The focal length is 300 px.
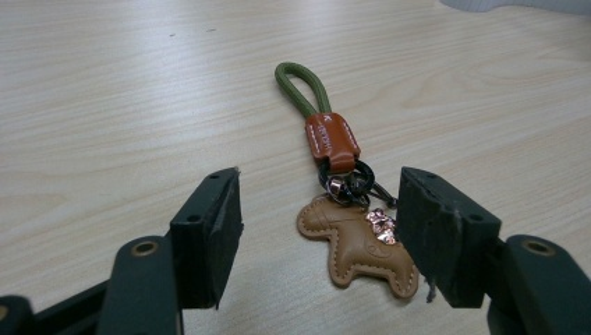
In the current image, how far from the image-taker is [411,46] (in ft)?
0.86

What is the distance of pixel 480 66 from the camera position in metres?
0.25

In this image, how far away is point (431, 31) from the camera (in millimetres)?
285

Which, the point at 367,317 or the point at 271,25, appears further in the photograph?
the point at 271,25

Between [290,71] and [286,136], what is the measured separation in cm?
6.4

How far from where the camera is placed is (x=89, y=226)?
13.0 cm

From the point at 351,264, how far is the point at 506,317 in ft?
0.21

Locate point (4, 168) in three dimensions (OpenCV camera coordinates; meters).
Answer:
(-0.145, 0.000, 0.149)

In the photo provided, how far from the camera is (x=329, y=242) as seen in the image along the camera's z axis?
0.426ft

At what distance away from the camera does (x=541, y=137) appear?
189mm

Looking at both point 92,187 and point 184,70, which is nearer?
point 92,187

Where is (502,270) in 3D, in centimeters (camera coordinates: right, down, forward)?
(4.3, 2.1, 6.2)

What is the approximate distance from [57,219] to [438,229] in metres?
0.15

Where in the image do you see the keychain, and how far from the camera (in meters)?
(335, 150), 0.154 meters

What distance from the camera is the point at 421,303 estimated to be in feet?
0.38

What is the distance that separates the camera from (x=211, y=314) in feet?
0.36

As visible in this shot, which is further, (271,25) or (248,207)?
(271,25)
